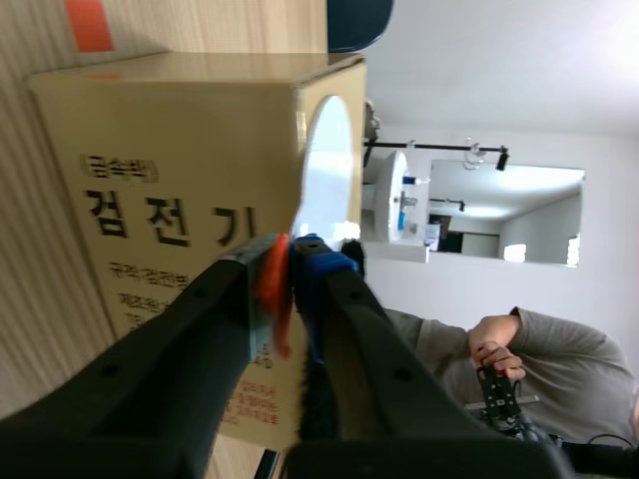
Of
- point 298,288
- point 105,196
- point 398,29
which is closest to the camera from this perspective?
point 298,288

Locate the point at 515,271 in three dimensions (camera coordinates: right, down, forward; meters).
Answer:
(1.130, 0.207, 2.310)

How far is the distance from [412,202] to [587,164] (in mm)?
1004

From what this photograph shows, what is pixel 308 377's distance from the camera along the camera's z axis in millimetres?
161

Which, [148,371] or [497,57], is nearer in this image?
[148,371]

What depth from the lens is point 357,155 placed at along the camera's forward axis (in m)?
0.20

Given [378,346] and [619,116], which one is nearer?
[378,346]

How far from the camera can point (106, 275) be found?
0.563 ft

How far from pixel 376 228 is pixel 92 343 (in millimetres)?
2214

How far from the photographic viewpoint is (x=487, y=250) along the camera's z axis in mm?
2564

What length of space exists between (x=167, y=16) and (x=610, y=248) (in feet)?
8.47

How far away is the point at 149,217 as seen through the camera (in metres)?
0.15

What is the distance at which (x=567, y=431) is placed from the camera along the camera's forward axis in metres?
0.82

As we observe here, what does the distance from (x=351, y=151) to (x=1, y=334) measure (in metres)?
0.16

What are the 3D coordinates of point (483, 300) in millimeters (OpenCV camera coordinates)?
(957, 386, 2355)

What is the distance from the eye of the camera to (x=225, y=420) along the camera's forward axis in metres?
0.19

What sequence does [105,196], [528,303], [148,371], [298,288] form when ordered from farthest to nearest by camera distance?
[528,303]
[105,196]
[298,288]
[148,371]

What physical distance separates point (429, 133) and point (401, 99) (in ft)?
1.38

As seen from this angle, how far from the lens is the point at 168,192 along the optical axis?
0.14m

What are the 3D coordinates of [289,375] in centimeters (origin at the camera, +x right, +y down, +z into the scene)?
(-1.5, 5.9, 16.5)

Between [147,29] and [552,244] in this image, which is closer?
[147,29]

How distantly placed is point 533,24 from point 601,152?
3.780 ft

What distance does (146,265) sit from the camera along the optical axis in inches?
6.34
